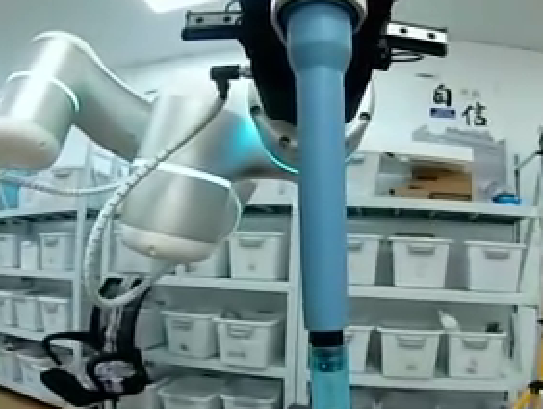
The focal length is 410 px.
pixel <99, 168> vs pixel <172, 70> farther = pixel <172, 70>
pixel <393, 226> distance from lens = 2.24 m
depth at pixel <428, 16> = 2.26 m
pixel <187, 299> observed depth = 2.47 m
viewer distance to pixel <106, 230> = 2.30 m
pixel <237, 317> camera distance = 2.06 m
